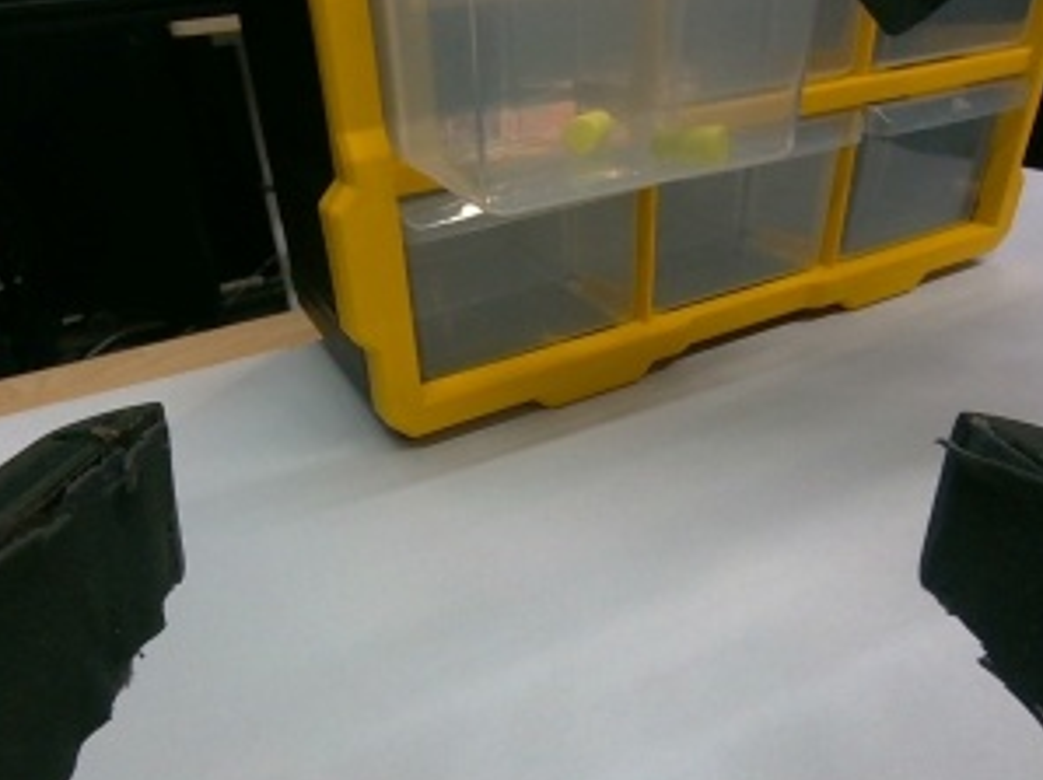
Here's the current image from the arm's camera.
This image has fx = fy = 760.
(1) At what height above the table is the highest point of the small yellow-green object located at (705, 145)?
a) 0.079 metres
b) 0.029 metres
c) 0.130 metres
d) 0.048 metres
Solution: c)
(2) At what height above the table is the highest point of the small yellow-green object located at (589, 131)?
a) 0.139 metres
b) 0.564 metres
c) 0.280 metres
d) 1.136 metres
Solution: a)
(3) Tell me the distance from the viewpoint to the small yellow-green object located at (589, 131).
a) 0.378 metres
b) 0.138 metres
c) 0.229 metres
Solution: c)
